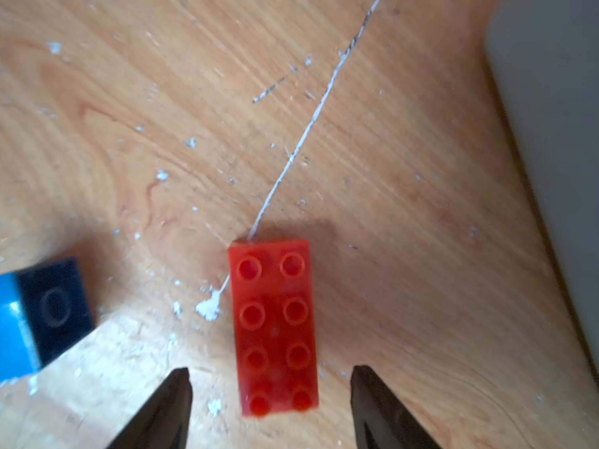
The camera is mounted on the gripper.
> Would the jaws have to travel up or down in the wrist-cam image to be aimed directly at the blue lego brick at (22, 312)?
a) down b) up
b
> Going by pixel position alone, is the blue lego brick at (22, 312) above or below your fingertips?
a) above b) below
a
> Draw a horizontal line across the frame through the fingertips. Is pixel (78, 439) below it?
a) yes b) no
a
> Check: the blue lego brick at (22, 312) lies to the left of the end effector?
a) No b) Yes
b
